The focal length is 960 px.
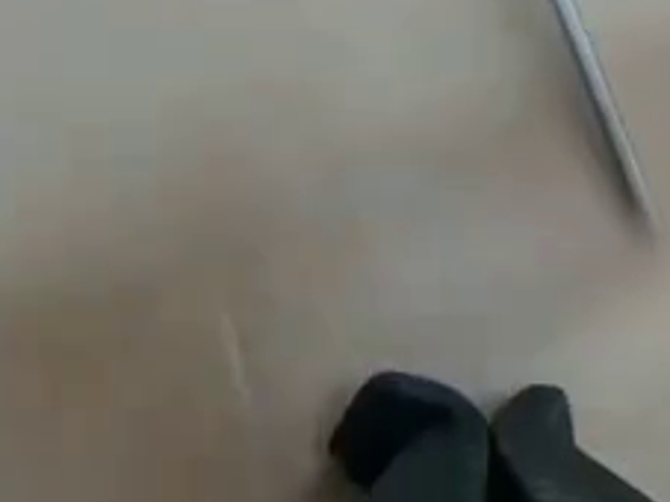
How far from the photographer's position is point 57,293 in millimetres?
102

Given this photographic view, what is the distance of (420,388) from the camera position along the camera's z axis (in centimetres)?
10.4

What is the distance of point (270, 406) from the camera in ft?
0.343

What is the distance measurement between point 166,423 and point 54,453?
1.2 cm

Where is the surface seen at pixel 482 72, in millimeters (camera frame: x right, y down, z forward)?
(18, -21, 113)

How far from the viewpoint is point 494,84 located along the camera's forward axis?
4.43 inches

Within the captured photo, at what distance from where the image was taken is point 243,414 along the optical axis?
104mm

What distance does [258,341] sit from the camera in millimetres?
105

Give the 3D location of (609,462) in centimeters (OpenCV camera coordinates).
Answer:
(3.3, 2.5, 11.1)

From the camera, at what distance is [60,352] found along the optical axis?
101 millimetres

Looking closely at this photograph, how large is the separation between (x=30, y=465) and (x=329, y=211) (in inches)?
1.62

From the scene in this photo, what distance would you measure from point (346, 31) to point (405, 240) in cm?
2.5

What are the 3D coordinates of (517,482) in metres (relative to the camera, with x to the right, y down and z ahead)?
(0.016, 0.020, 0.082)

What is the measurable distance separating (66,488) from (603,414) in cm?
6.1

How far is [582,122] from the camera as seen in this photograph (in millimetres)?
114

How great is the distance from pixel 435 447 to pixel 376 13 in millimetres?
50

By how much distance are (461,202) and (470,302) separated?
0.012m

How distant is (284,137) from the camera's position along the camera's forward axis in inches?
4.24
